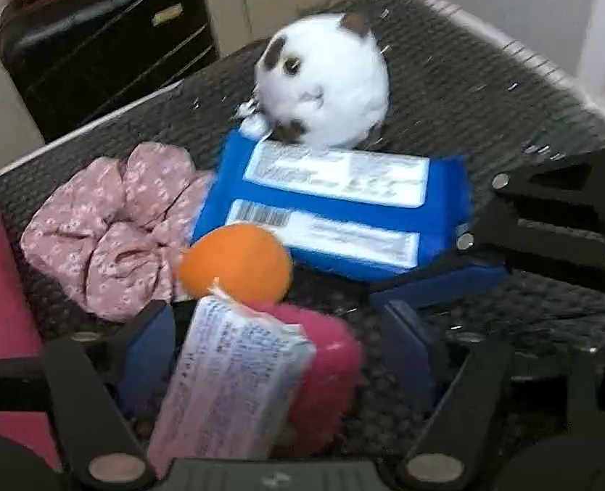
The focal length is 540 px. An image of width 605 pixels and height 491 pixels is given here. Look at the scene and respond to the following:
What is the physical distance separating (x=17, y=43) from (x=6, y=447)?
2.726 ft

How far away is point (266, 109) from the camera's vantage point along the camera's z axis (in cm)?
27.9

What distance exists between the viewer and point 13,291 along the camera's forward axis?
9.52 inches

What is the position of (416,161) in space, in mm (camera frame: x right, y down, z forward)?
(59, -42, 270)

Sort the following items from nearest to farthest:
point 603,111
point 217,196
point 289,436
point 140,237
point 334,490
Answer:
point 334,490 < point 289,436 < point 140,237 < point 217,196 < point 603,111

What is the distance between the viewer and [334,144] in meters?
0.278

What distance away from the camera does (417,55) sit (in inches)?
13.89

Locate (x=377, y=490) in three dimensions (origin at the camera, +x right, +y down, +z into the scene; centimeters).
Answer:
(0.9, 2.8, 5.8)

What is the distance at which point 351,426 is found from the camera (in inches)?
8.54

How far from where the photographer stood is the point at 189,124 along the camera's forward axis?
1.088 ft

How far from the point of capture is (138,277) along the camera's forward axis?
233 millimetres

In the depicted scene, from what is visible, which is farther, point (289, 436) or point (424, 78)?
point (424, 78)

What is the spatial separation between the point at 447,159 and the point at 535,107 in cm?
9.6

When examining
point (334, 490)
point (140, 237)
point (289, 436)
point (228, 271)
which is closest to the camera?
point (334, 490)

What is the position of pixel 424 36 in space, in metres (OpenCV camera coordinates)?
(0.091, -0.150, 0.366)

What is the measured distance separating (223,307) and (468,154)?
0.584ft

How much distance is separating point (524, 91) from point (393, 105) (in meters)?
0.090

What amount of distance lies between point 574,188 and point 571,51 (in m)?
0.757

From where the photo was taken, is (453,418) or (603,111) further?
(603,111)

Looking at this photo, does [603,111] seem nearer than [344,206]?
No

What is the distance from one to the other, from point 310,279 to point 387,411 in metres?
0.075

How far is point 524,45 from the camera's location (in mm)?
880

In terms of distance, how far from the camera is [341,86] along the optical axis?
0.258m
